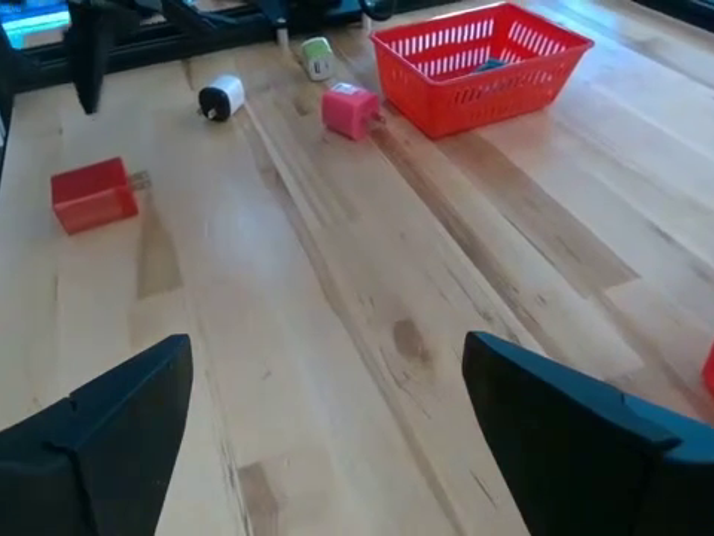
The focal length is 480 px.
Input: Sorting the image centre and the red block seen at <92, 195> by x descending, which comes first, the object or the centre?
Output: the centre
Input: If the robot kept only the left half of the image, would the red block seen at <92, 195> still be visible?
Output: yes
